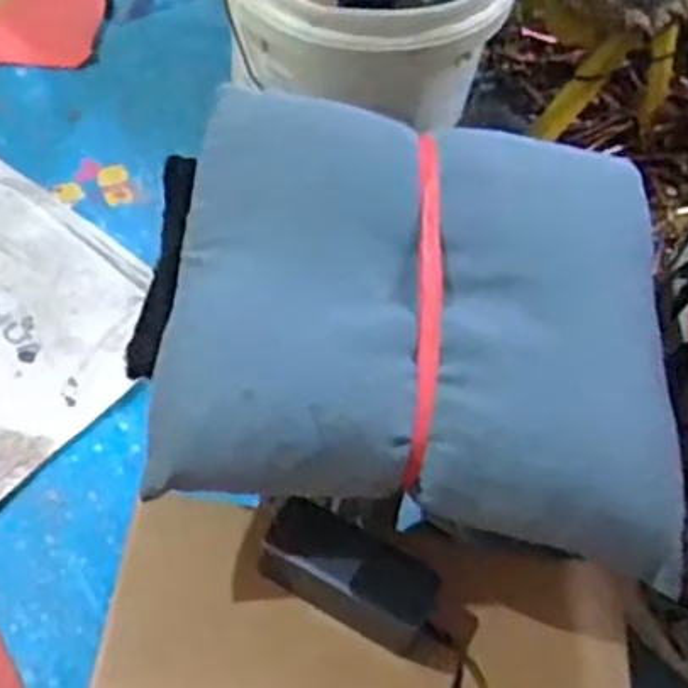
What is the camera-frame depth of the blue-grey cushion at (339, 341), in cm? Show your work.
Edges: (149, 375), (681, 470)
Actual span across the view ≈ 41.2 cm
Apparent span = √((681 − 149)² + (470 − 375)²) = 540 px
Focal length ≈ 960 px
Depth = focal length × actual span / apparent span = 960 × 41.2 / 540 = 73.2 cm
